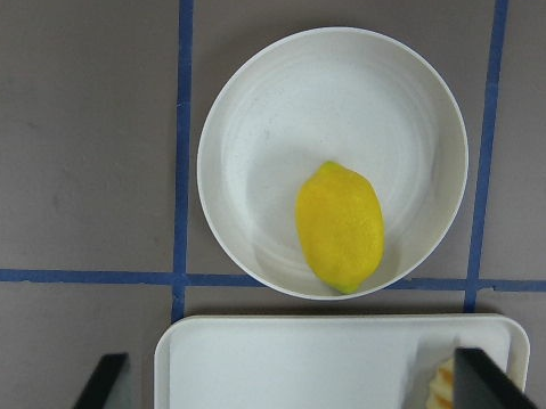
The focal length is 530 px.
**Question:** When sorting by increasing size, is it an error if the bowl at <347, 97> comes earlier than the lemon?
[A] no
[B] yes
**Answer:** [B] yes

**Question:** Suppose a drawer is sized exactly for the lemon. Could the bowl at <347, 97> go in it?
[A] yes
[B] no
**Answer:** [B] no

